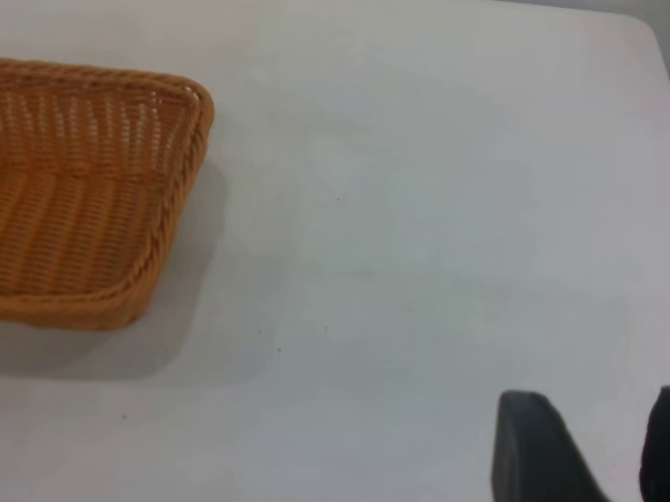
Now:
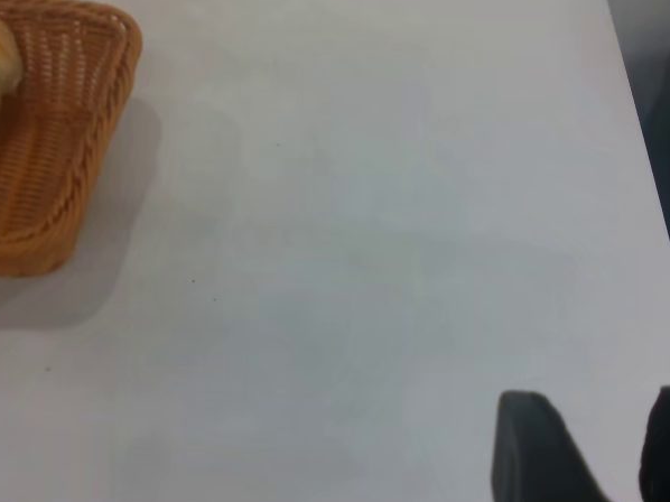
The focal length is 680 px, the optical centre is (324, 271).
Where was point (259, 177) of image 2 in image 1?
[321, 232]
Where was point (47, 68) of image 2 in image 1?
[125, 135]
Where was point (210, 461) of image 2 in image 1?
out of view
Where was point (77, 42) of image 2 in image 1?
[154, 110]
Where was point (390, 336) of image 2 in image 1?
[453, 389]
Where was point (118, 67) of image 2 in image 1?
[192, 134]
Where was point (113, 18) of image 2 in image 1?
[187, 89]
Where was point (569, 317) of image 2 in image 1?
[635, 370]
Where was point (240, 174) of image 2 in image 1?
[303, 229]
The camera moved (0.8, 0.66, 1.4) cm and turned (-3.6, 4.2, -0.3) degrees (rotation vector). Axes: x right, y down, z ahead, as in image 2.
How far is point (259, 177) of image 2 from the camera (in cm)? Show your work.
Match in image 1: (321, 232)
Lens distortion: small
Without the rotation = (321, 232) rotated by (3.6, -4.2, 0.3) degrees = (271, 189)
Shift in x = 271 - 259 = 12 px
Pixels from centre = 271 - 324 = -53 px
Depth = (focal length * move right - pixels from centre * move ahead) / shift = (680 * 0.8 - (-53) * 1.4) / 12 = (544 - (-74.2)) / 12 = 618.2 / 12 = 51.5 cm
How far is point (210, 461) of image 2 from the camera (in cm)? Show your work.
Match in image 1: out of view, so can't triangulate
Depth by eye: about 40.2 cm
